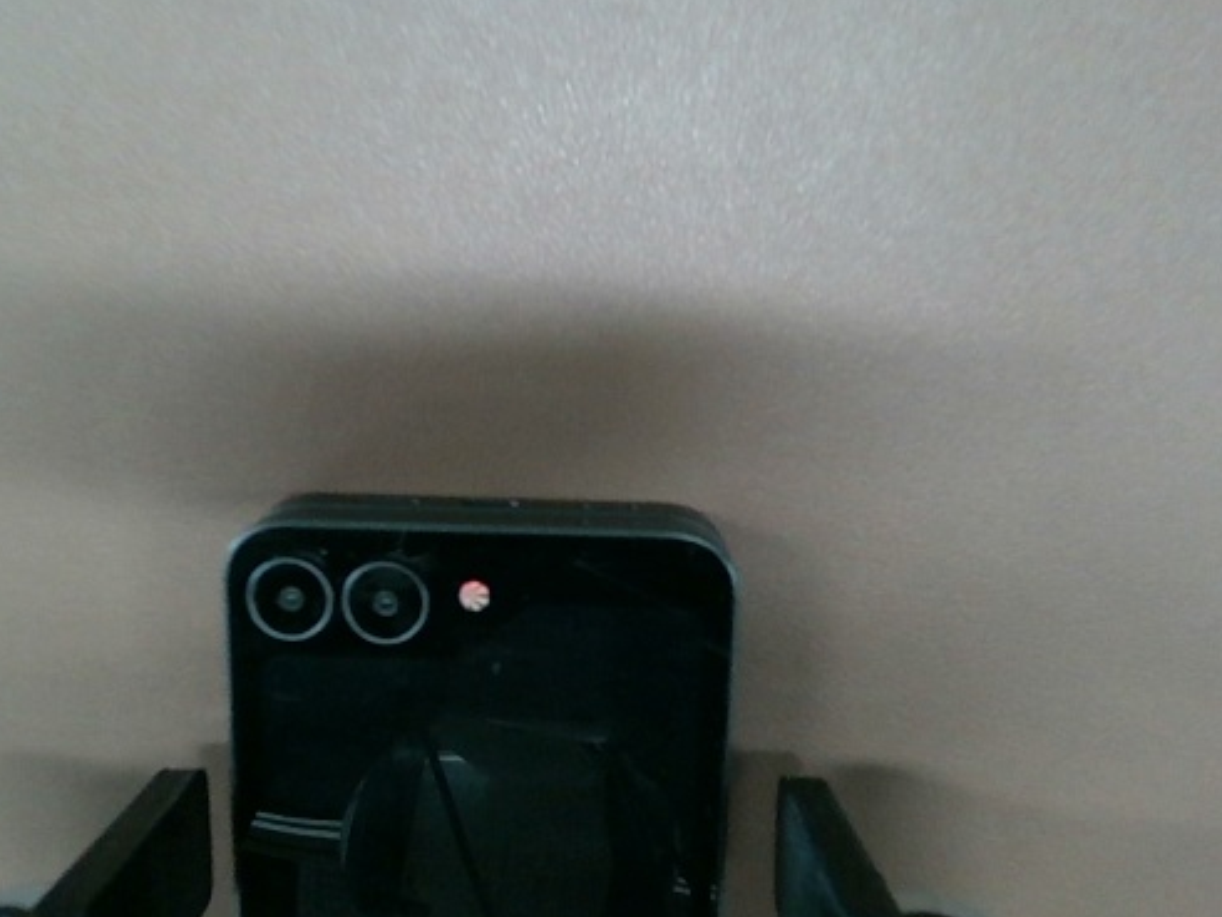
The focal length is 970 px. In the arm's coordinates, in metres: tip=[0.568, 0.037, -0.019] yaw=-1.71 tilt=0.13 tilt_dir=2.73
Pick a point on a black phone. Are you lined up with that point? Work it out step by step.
Black phone: at (483, 771)
Spot straight below the gripper: (496, 797)
Error right in the picture ≈ 0.001 m
Error up in the picture ≈ 0.021 m
Picture right, in the arm's axes = (cos(yaw), sin(yaw)) = (cos(-1.71), sin(-1.71)) = (-0.139, -0.990)
Picture up, in the arm's axes = (-sin(yaw), cos(yaw)) = (0.990, -0.139)
Move = error right · picture right + error up · picture up = 0.001 · (-0.139, -0.990) + 0.021 · (0.990, -0.139) = (0.021, -0.004) m
New position = tip + move = (0.568, 0.037) + (0.021, -0.004) = (0.589, 0.033) m
Distance to move = √(0.021² + (-0.004)²) = 0.021 m
Lined up (within 0.02 m)? 0.021 ≥ 0.02, so no
